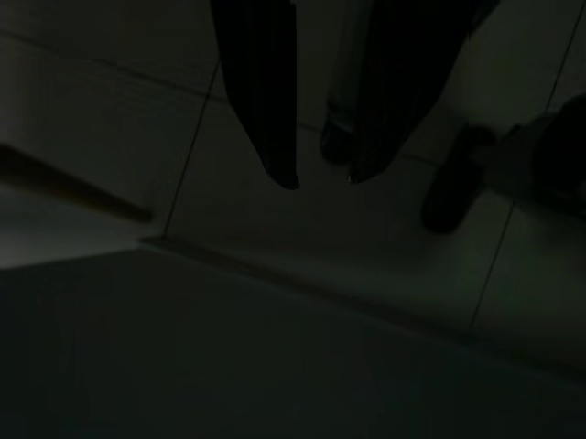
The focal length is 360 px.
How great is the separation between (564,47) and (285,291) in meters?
0.585

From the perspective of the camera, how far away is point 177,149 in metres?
0.621

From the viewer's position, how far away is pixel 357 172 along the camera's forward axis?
0.098 meters

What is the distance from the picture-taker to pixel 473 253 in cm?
59.6

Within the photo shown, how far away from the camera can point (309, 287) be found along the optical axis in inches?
24.37

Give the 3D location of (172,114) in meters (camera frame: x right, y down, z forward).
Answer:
(-0.206, -0.190, 0.618)

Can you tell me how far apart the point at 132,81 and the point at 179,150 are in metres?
0.145

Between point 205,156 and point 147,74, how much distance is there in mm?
172

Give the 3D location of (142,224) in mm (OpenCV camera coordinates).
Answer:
(-262, -2, 629)

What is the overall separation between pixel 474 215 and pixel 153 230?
54.2 cm

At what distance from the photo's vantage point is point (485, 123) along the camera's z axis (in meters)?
0.585

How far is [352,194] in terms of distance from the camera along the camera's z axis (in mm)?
604

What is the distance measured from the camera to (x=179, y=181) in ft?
2.048

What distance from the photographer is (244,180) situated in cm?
61.9

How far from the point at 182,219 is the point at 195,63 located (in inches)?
10.48

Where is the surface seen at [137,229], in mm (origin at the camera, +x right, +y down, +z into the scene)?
(-269, 6, 626)

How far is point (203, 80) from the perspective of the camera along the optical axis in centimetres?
61.0

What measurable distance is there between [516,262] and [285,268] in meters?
0.383
